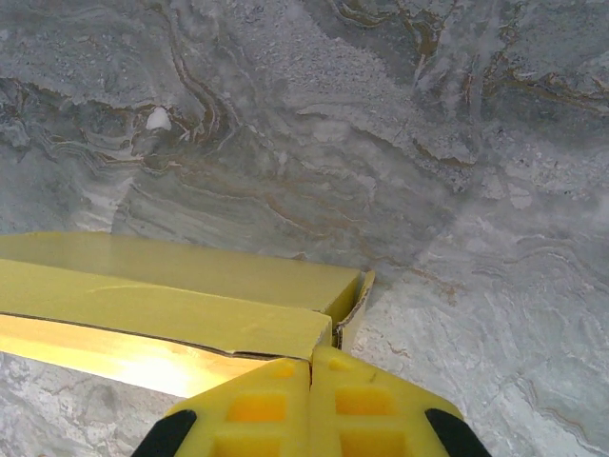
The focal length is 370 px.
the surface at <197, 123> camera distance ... 10.8 in
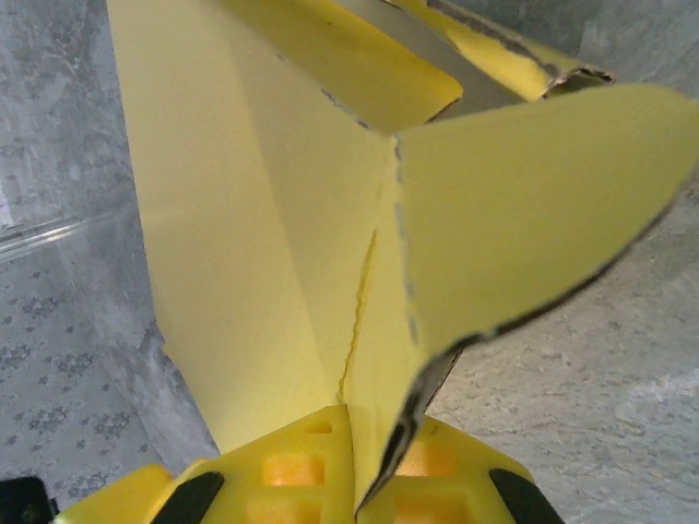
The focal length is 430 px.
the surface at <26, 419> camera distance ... 24.5 in
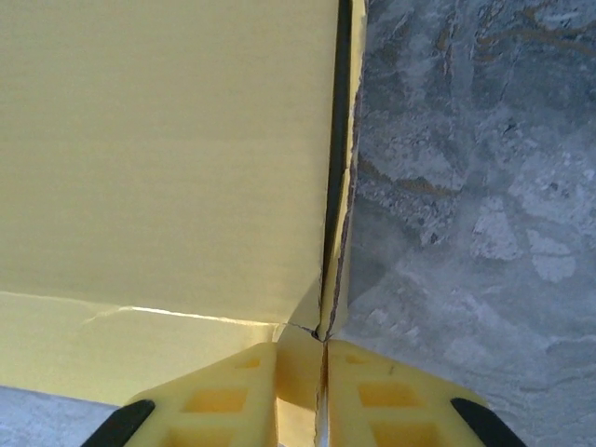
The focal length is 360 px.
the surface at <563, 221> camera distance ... 4.3 in
